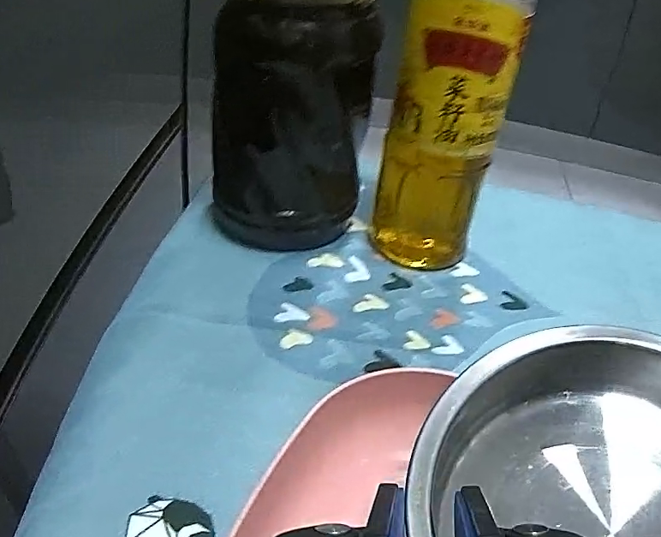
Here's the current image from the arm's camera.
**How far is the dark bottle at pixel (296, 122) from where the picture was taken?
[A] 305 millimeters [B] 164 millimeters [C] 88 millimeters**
[A] 305 millimeters

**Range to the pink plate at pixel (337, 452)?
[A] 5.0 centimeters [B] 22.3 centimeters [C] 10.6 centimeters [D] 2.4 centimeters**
[B] 22.3 centimeters

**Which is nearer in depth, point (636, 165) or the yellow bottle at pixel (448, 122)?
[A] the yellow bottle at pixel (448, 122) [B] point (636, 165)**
[A] the yellow bottle at pixel (448, 122)

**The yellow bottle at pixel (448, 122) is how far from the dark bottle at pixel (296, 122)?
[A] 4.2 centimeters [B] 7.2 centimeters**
[B] 7.2 centimeters

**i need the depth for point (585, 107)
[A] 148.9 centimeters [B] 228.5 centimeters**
[A] 148.9 centimeters

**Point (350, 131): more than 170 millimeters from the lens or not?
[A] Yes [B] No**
[A] Yes

